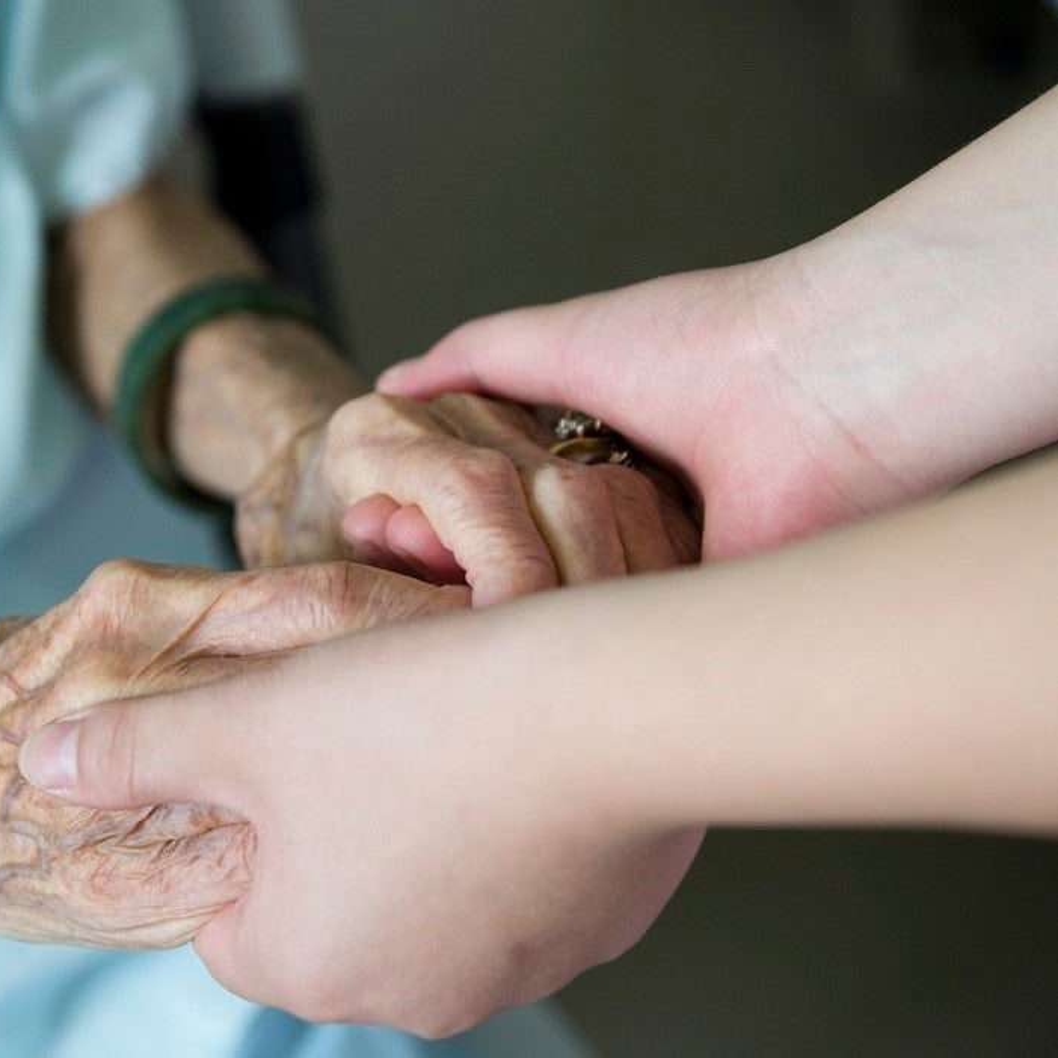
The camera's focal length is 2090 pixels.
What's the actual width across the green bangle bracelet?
2.4 inches.
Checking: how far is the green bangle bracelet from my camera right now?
24.8 inches.
